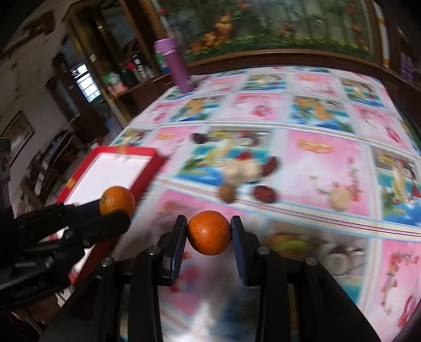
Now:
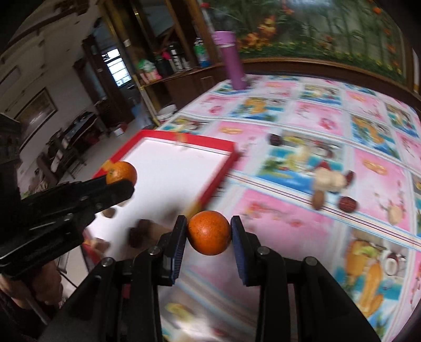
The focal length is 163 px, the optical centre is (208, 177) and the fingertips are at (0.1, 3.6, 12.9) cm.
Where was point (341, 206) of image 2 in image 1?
[256, 196]
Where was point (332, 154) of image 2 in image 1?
[258, 141]
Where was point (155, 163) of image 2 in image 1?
[104, 176]
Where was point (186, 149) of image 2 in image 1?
[126, 160]
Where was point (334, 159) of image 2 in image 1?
[260, 146]
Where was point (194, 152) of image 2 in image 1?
[132, 161]
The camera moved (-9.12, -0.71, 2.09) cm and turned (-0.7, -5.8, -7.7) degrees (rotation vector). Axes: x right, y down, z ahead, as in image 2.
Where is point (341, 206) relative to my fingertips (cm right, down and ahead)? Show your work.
Match in image 1: (256, 196)
Lens distortion: too large to triangulate
Depth ≈ 13.9 cm
Right of the camera ≈ 15.5 cm
Down from the camera ≈ 3.3 cm
From the fingertips = (right, down, depth) - fingertips = (15.5, 3.3, 13.9) - (0.1, 3.6, 12.9) = (15.4, -0.3, 1.0) cm
Is that point where the fingertips would close? no
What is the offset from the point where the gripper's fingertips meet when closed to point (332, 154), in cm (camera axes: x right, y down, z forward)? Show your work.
Match in image 1: (258, 141)
Lens distortion: too large to triangulate
Depth ≈ 19.9 cm
Right of the camera ≈ 19.7 cm
Down from the camera ≈ -3.7 cm
From the fingertips = (right, down, depth) - fingertips = (19.7, -3.7, 19.9) - (0.1, 3.6, 12.9) = (19.6, -7.3, 7.0) cm
Is that point where the fingertips would close? no
